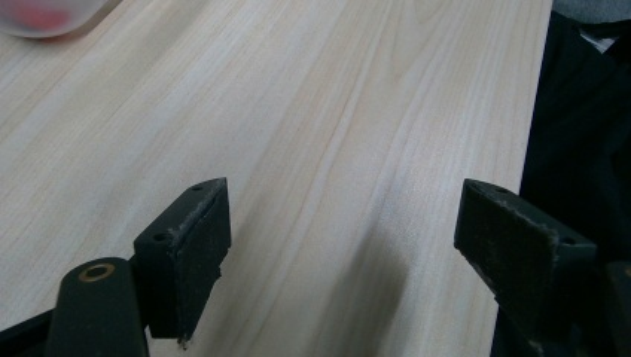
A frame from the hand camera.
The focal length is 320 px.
Of point x=240, y=316 and point x=399, y=207, the camera is closer to point x=240, y=316.
The distance between the lens and point x=204, y=106 is 13 cm.
Of point x=67, y=317 and point x=340, y=31, the one with the larger depth is point x=340, y=31.
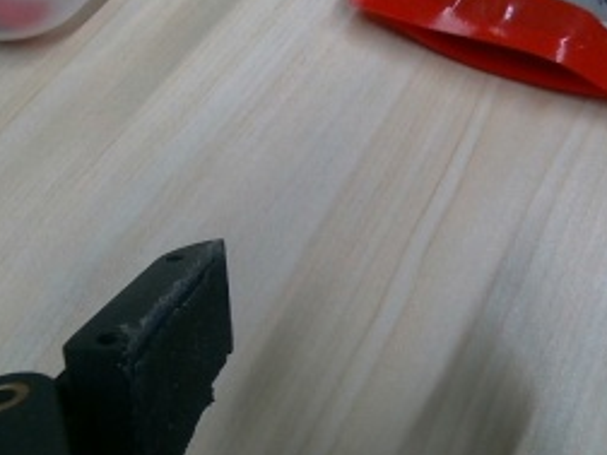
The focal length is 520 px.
Of point x=225, y=227 and point x=138, y=386, the camera is closer to point x=138, y=386.
The distance between the lens and point x=429, y=179 is 14 cm.
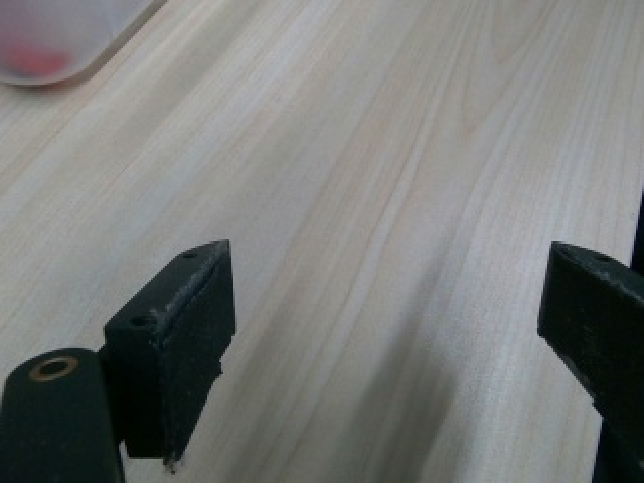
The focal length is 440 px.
Of point x=546, y=387 and point x=155, y=77, the camera is closer to point x=546, y=387.
The distance between the lens and point x=218, y=21 is 17 cm.
